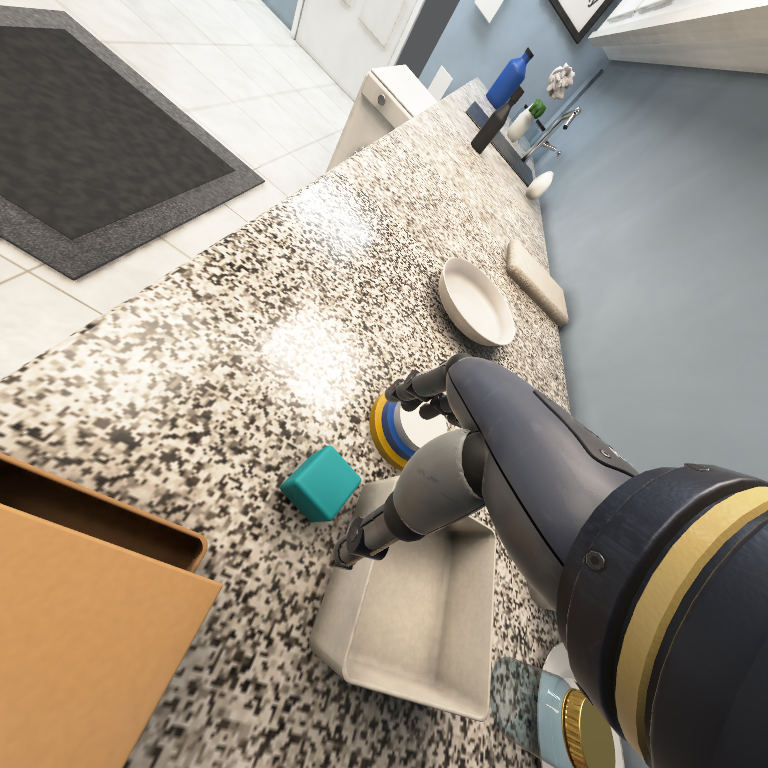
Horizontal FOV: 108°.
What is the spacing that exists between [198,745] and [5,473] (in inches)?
8.75

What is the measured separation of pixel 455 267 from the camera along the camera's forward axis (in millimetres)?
620

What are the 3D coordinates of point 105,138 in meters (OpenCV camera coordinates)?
(-1.279, -1.128, 1.267)

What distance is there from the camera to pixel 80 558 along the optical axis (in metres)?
0.15

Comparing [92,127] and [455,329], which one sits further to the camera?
[92,127]

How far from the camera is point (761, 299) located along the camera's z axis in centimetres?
54.9

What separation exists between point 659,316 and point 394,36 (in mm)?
3733

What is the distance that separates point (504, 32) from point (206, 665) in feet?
14.03

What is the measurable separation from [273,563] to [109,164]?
187.8cm

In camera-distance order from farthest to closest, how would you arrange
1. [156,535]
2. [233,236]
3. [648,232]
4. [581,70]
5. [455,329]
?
[581,70], [648,232], [455,329], [233,236], [156,535]

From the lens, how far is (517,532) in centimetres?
7.1

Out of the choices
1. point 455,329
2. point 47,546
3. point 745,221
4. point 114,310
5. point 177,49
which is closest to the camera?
point 47,546

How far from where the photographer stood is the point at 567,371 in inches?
32.82

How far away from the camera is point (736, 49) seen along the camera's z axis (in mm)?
910

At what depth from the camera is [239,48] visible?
87.48 inches

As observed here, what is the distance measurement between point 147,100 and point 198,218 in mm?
766

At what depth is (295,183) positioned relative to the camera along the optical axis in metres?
1.94

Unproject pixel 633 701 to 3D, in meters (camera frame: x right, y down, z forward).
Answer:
(0.040, 0.051, 0.045)

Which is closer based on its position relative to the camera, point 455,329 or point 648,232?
point 455,329

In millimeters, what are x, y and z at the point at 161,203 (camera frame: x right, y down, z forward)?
(-1048, -851, 1300)

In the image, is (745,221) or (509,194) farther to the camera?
(509,194)

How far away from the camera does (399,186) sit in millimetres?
703

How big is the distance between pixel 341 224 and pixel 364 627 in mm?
579
